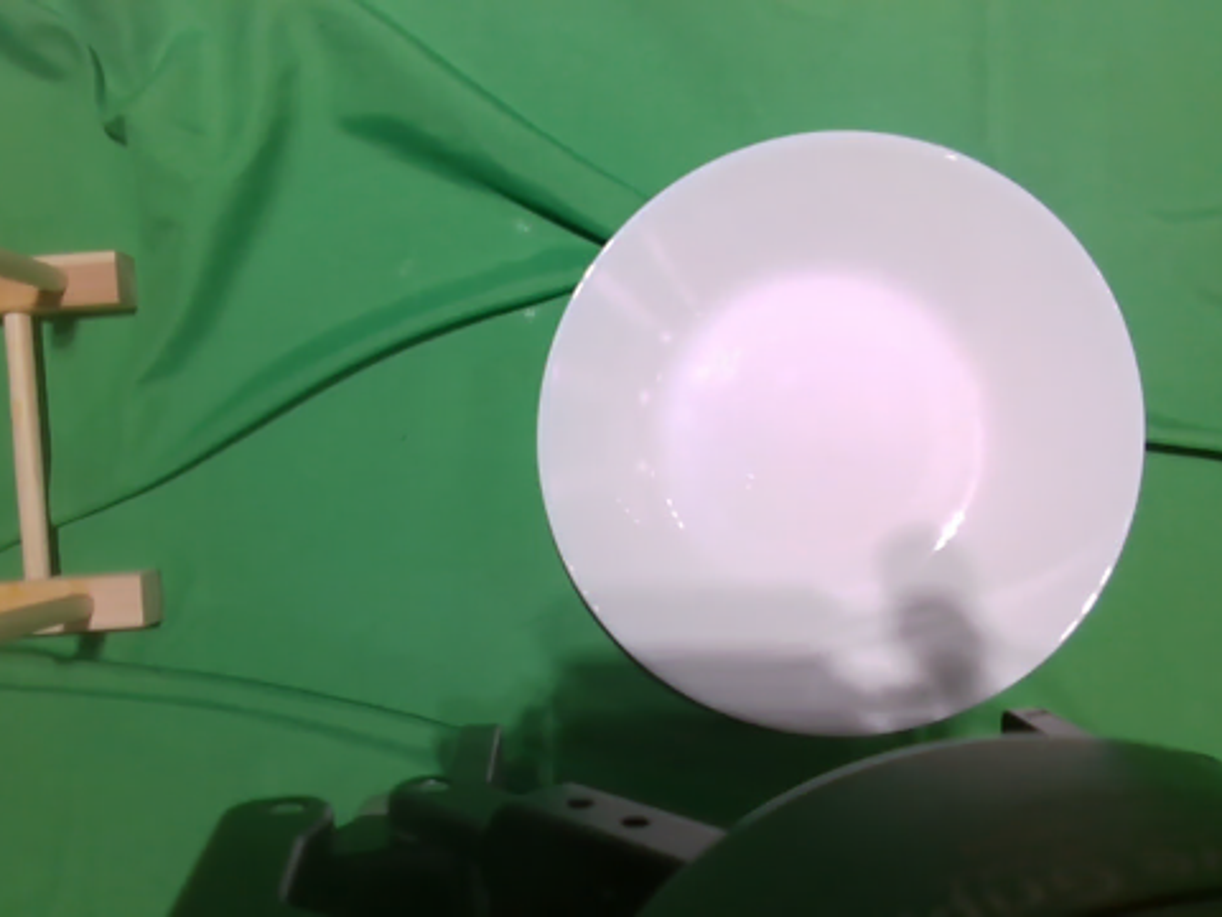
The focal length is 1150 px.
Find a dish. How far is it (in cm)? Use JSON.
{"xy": [841, 406], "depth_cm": 41.8}
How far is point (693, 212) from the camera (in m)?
0.396
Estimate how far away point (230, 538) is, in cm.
42.5
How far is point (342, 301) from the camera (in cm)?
42.1
